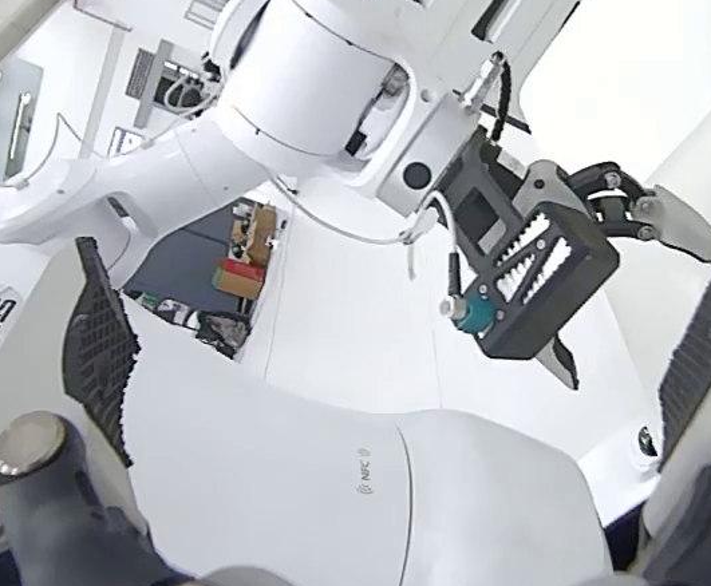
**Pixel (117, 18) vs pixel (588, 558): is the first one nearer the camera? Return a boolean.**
false

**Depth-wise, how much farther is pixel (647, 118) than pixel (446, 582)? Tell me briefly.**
About 12 cm.

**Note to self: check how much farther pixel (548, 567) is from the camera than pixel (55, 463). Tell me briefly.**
43 cm farther.

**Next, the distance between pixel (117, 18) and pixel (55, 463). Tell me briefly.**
Roughly 722 cm in a straight line.

